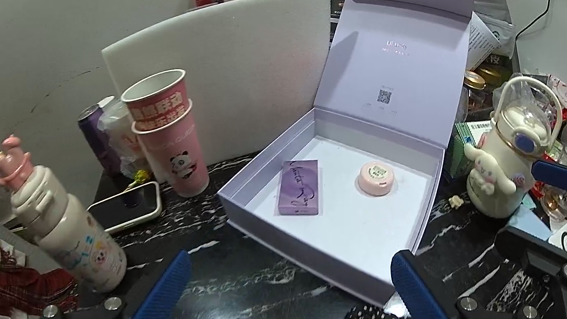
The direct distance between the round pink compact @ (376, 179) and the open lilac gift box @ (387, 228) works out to 68 mm.
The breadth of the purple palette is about 52 mm.
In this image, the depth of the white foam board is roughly 319 mm.
